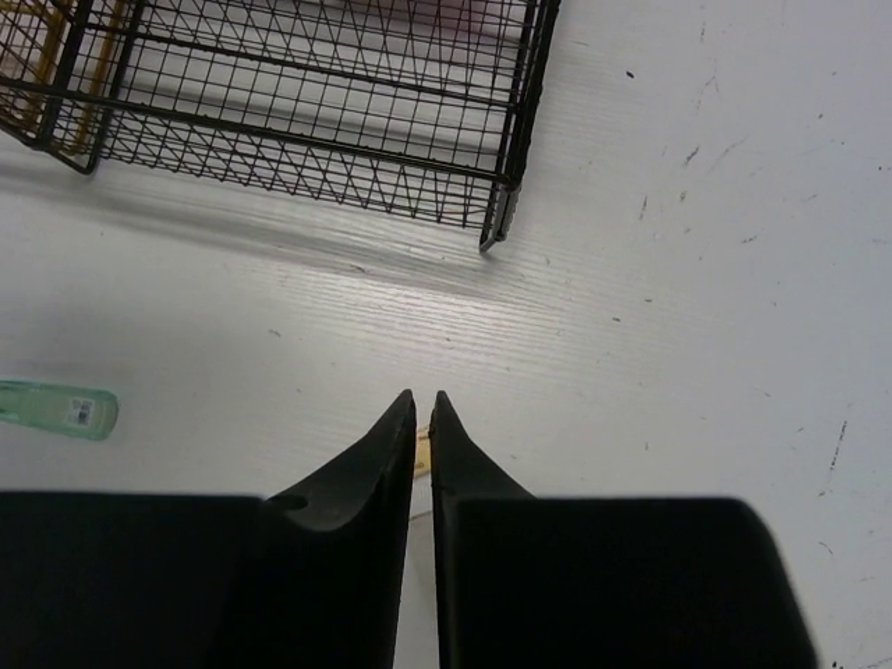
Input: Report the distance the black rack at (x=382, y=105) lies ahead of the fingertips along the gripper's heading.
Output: 23.9 cm
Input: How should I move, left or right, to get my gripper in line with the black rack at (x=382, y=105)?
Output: left
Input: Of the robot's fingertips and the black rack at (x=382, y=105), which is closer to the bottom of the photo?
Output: the robot's fingertips
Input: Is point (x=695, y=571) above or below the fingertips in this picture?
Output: below
